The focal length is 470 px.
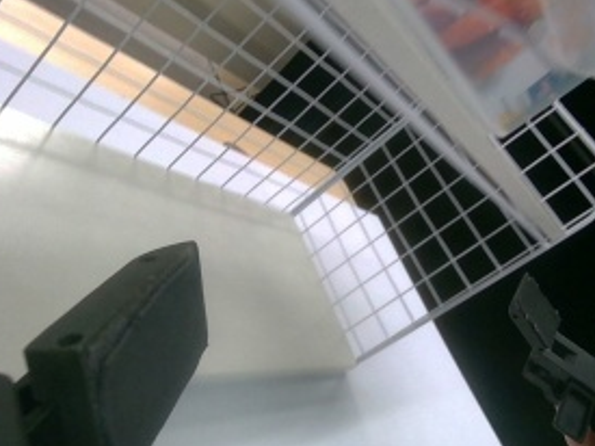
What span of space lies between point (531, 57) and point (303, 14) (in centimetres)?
12.1

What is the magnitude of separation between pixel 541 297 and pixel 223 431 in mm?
190

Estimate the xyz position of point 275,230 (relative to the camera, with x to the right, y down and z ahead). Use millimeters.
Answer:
(-17, 7, 411)

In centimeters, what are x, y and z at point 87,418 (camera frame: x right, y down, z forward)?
(-2.6, 2.5, 6.2)

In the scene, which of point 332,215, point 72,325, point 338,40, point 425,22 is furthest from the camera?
point 332,215

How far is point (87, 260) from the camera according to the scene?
25.0 cm

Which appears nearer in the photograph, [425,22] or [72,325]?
[72,325]

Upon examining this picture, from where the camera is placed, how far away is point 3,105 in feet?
0.876

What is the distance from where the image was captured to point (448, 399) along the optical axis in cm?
49.6

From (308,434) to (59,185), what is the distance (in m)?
0.209

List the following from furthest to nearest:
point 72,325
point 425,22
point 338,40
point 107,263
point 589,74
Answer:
point 107,263
point 589,74
point 425,22
point 338,40
point 72,325

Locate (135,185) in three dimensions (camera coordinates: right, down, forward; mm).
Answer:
(-101, -24, 312)

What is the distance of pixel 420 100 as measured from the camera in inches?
5.41

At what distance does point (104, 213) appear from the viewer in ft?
0.913

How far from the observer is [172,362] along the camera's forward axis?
8.3cm

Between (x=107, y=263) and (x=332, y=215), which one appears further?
(x=332, y=215)

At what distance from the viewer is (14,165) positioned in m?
0.254

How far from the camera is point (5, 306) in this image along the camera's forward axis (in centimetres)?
20.7

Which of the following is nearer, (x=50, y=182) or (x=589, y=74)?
(x=589, y=74)

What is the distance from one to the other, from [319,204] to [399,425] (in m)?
0.240

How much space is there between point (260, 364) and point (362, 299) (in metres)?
0.211

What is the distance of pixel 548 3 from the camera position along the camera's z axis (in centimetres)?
15.1

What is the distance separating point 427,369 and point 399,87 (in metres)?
0.432
